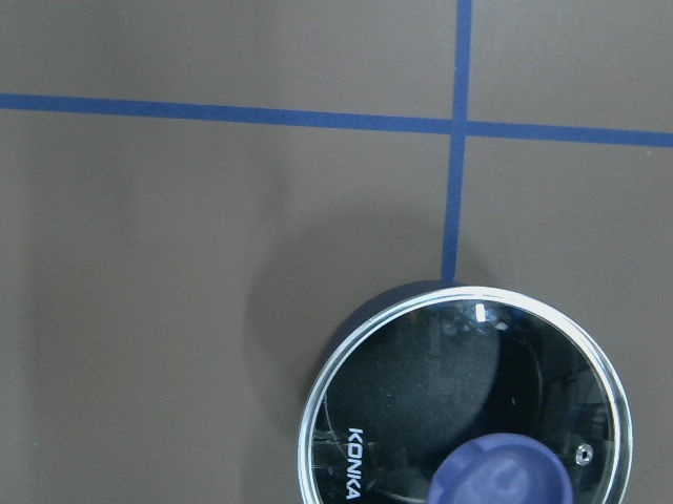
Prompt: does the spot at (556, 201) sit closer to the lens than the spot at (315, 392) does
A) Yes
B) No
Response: B)

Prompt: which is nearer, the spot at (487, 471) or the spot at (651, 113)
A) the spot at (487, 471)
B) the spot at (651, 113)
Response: A)

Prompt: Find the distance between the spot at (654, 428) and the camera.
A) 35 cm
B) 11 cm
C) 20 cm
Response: A)

